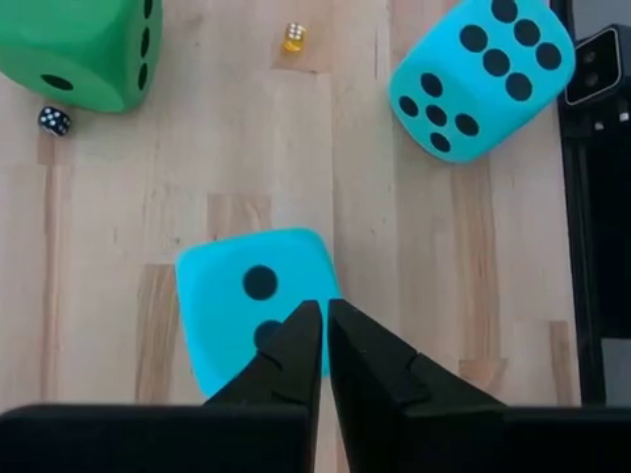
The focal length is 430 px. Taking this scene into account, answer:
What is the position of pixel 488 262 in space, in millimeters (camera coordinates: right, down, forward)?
(127, 19, 322)

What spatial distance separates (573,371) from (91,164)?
1.225ft

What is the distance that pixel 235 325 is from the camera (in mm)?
201

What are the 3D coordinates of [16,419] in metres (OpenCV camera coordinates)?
(-0.025, 0.015, 0.033)

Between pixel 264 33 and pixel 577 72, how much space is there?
0.774 feet

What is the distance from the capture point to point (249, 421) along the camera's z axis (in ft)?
0.113

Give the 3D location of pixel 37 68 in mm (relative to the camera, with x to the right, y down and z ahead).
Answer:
(-152, -92, 221)

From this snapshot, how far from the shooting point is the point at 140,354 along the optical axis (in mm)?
262

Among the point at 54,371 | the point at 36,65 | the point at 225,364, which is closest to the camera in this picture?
the point at 225,364

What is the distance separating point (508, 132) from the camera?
25.9cm

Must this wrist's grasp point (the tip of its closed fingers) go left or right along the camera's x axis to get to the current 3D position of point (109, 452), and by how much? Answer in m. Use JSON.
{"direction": "left", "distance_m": 0.020}

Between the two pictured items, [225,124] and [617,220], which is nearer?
[225,124]

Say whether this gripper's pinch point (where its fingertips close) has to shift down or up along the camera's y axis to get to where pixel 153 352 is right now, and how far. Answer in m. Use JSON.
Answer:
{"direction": "down", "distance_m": 0.054}

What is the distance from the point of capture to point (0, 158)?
0.846 feet

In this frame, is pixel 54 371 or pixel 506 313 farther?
pixel 506 313

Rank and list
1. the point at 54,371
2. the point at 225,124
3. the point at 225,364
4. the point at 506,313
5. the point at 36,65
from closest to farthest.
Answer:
the point at 225,364 < the point at 36,65 < the point at 54,371 < the point at 225,124 < the point at 506,313

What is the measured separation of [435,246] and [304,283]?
14.0cm

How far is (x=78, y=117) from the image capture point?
0.271m

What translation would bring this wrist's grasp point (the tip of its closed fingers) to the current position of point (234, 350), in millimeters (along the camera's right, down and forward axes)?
(-41, 34, 90)

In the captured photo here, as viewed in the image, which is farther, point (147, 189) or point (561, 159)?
point (561, 159)

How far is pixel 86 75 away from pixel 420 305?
10.03 inches

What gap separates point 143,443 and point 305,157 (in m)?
0.277

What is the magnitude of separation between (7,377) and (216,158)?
0.620 ft

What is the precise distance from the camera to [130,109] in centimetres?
27.8

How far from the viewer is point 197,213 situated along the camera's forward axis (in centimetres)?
28.1

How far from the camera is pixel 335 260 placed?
0.975 feet

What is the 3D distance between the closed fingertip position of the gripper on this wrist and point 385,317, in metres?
0.199
